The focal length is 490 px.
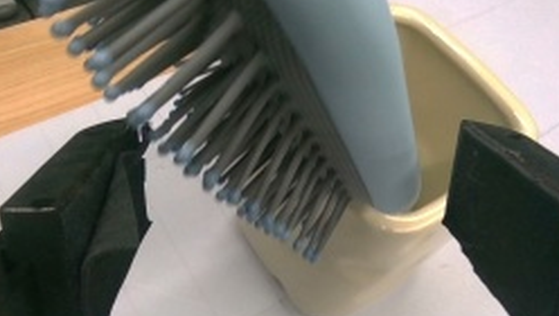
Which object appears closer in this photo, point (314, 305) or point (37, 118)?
point (314, 305)

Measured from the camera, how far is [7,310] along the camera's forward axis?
0.207ft

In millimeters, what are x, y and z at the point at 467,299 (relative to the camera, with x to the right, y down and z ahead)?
(96, 72, 247)

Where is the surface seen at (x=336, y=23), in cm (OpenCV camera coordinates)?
(0.7, -1.7, 6.4)

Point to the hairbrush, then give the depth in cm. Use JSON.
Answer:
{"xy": [314, 39], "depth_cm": 6.6}

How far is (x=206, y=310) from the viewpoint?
0.739 ft

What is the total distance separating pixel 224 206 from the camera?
0.836 ft

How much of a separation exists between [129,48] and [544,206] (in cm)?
7.1

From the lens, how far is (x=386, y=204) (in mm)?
109

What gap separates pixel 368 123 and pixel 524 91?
300mm

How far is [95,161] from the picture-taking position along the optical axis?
0.295 ft

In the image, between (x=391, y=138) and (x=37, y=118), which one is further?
(x=37, y=118)

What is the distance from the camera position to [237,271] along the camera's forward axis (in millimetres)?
238

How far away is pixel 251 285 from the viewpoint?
23.5 centimetres

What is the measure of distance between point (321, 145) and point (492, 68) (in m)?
0.293

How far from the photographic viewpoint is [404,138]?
0.087 meters

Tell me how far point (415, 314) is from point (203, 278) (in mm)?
106

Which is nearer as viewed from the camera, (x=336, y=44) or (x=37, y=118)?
(x=336, y=44)
